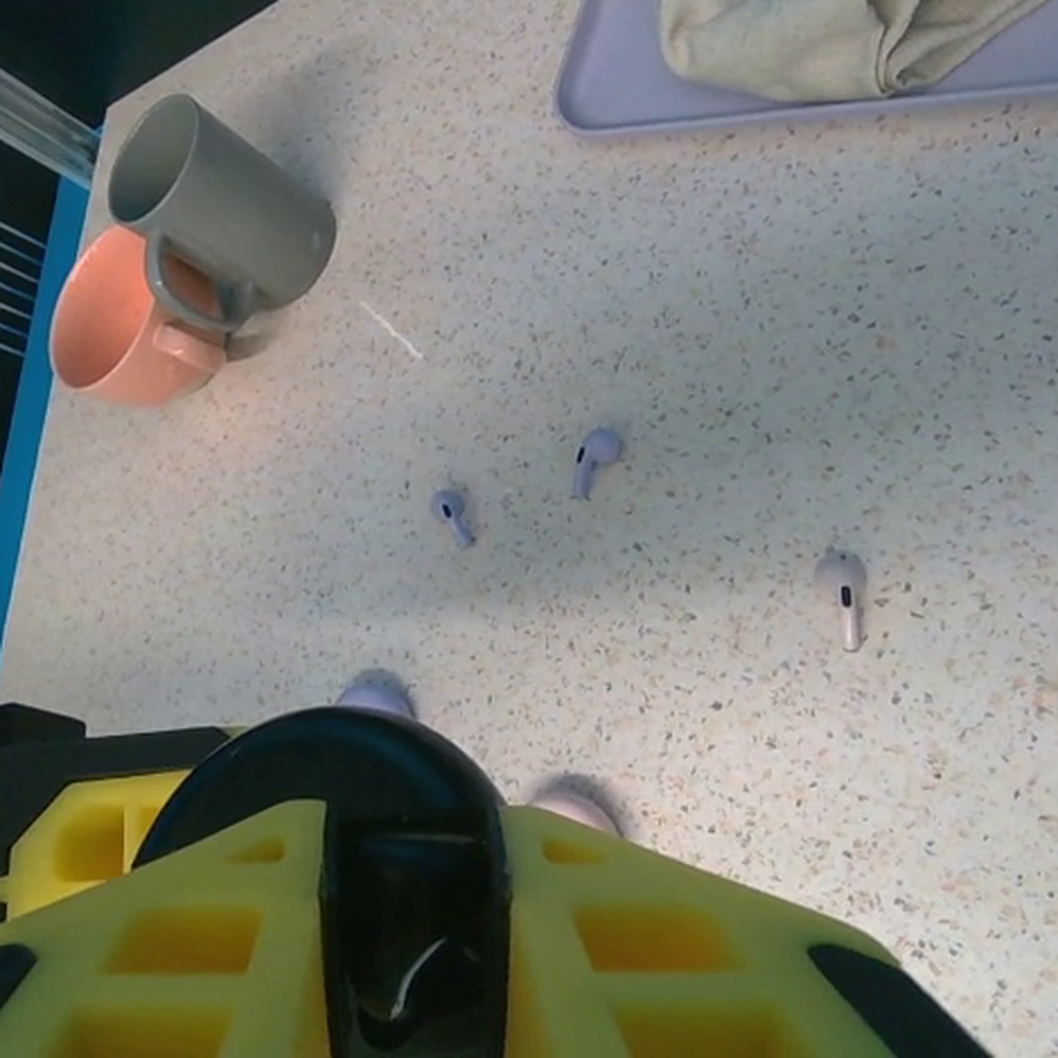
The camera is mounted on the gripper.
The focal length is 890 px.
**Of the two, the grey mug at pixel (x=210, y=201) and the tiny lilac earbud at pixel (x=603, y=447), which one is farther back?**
the grey mug

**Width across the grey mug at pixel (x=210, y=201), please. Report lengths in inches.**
5.2 in

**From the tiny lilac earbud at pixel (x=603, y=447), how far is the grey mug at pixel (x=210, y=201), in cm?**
25.8 cm

